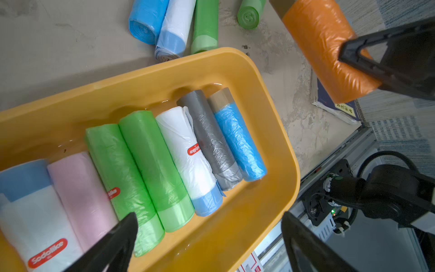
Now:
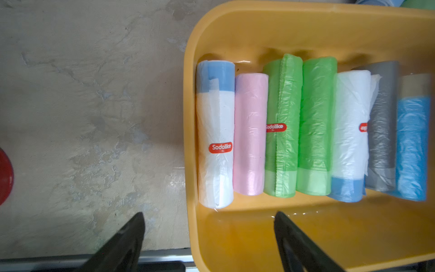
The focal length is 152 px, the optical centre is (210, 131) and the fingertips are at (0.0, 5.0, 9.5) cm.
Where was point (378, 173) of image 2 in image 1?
[225, 176]
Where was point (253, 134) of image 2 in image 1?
[93, 211]
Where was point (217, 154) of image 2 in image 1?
[42, 265]
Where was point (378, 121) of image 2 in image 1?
[209, 134]
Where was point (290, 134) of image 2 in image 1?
[134, 187]
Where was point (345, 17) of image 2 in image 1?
[114, 86]
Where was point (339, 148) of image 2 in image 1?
[184, 175]
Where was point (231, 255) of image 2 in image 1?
out of view
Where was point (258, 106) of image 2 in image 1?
[85, 182]
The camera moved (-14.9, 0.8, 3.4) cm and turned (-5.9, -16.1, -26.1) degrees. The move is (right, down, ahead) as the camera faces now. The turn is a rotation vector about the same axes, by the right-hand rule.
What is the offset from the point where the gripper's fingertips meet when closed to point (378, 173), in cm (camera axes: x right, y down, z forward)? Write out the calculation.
In image 1: (225, 176)
Lens distortion: small
Corrected for the turn = (225, 176) rotated by (5.9, 16.1, 26.1) degrees = (249, 173)
Parallax in x = 249 − 378 = -129 px
Pixels from centre = 249 − 210 = 39 px
Depth = (focal length × move right − pixels from centre × move ahead) / parallax = (152 × (-14.9) − 39 × 3.4) / (-129) = (-2264.8 − 132.6) / (-129) = -2397.4 / (-129) = 18.6 cm
Right of the camera ≈ 20.6 cm
Down from the camera ≈ 4.8 cm
Offset = (right, down, depth) − fingertips = (20.6, 4.8, 18.6) − (0.0, 5.0, 9.5) = (20.6, -0.2, 9.1) cm
Between the fingers? no
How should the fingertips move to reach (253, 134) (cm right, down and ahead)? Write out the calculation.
In image 1: (93, 211)
Lens distortion: small
Corrected for the turn = (93, 211) rotated by (5.9, 16.1, 26.1) degrees = (137, 142)
Parallax in x = 137 − 253 = -116 px
Pixels from centre = 137 − 210 = -73 px
Depth = (focal length × move right − pixels from centre × move ahead) / parallax = (152 × (-14.9) − (-73) × 3.4) / (-116) = (-2264.8 − (-248.2)) / (-116) = -2016.6 / (-116) = 17.4 cm
Right of the camera = (x − centre x) × depth / focal length = (253 − 210) × 17.4 / 152 = 4.9 cm
Down from the camera = (y − centre y) × depth / focal length = (134 − 131) × 17.4 / 152 = 0.3 cm
Offset = (right, down, depth) − fingertips = (4.9, 0.3, 17.4) − (0.0, 5.0, 9.5) = (4.9, -4.7, 7.9) cm
Between the fingers? no
